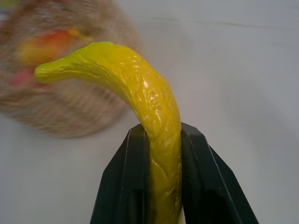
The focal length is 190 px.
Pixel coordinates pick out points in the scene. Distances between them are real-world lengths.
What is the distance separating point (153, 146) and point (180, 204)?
0.024m

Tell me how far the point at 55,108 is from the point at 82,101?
0.031m

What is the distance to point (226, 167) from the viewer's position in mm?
62

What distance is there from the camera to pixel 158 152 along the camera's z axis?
0.071 metres

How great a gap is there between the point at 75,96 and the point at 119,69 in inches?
5.18

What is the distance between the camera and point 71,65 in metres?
0.104

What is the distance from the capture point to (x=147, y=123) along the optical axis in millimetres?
75

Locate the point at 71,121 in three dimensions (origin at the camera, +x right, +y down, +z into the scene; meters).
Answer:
(-0.086, 0.011, 0.209)

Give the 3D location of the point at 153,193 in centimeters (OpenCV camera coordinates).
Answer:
(0.2, 3.0, 6.8)

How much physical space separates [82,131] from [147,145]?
16.9cm

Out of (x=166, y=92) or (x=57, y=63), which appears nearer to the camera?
(x=166, y=92)

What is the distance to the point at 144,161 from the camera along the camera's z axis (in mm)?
60

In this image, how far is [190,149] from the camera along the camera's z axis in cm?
6.6

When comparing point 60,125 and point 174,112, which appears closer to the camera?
point 174,112

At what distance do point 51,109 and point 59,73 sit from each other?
104 mm

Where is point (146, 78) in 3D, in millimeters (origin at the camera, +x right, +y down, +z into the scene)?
(0, -15, 83)

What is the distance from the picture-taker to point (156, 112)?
0.252 feet

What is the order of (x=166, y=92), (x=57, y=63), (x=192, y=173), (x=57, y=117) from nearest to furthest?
(x=192, y=173) → (x=166, y=92) → (x=57, y=63) → (x=57, y=117)

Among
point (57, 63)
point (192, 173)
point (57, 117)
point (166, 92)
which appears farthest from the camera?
point (57, 117)

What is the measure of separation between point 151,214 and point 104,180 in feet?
0.072

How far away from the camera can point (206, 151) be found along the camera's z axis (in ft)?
0.211

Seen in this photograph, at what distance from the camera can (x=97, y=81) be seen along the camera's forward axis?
0.328 feet

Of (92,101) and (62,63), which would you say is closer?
(62,63)
